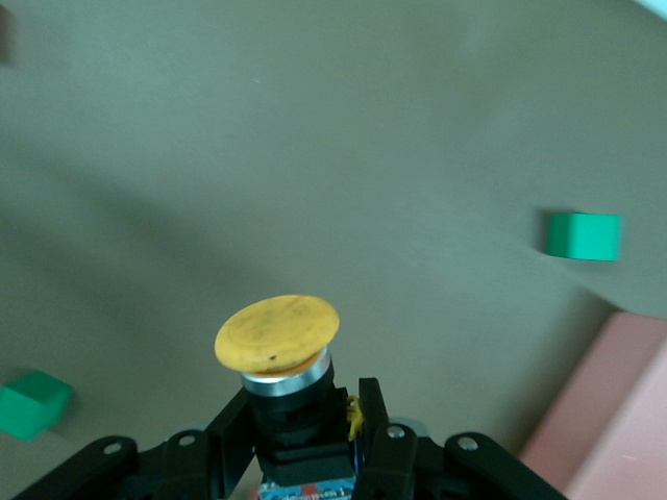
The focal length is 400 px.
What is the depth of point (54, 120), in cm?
47.6
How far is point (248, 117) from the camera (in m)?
0.471
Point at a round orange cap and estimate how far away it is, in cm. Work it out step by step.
Position in the image: (279, 359)
Endpoints: (215, 342), (339, 326)
Apparent size = √((339 - 215)² + (342 - 326)²) = 125 px
Physical size ≈ 4.0 cm
Distance from the camera = focal length · physical size / apparent size = 400 · 4.0 / 125 = 12.8 cm
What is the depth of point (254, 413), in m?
0.131
